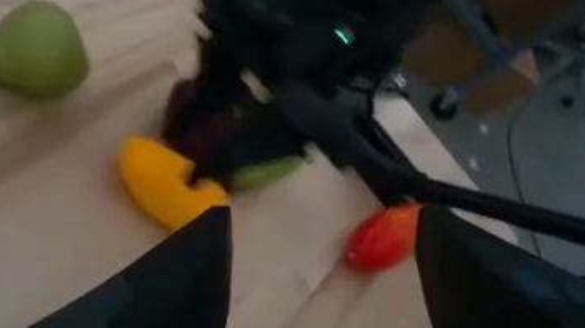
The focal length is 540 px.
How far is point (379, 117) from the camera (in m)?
0.730
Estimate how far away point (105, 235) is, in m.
0.446
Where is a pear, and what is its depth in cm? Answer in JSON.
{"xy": [27, 57], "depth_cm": 41.9}
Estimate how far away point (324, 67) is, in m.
0.345
